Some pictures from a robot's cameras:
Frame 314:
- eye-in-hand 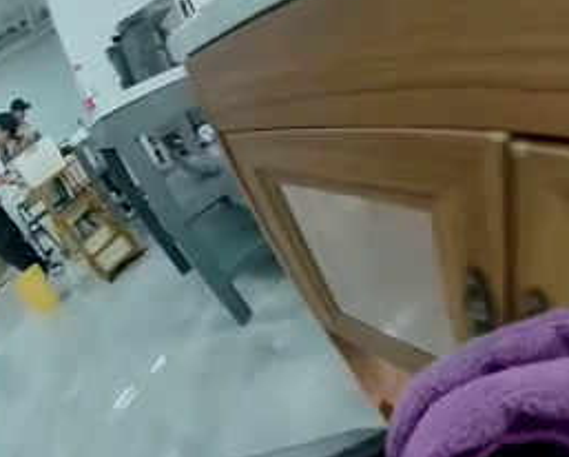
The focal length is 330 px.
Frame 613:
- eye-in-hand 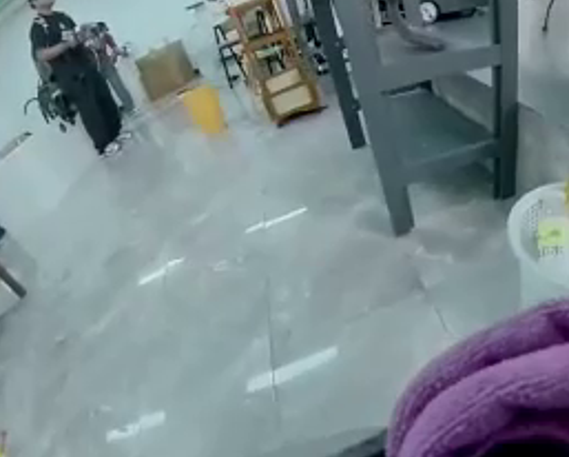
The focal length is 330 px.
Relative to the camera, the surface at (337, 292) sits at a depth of 0.877 m.
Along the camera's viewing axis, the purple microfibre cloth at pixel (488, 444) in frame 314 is 0.062 m out.
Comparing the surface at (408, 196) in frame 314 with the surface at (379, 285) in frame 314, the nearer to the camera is the surface at (408, 196) in frame 314.
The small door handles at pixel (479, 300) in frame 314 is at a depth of 0.171 m.
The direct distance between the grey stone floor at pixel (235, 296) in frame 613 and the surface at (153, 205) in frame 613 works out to 1.046 m.
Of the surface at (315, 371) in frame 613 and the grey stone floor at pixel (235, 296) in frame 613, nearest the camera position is the surface at (315, 371) in frame 613.
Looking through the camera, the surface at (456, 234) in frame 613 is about 0.840 m away.
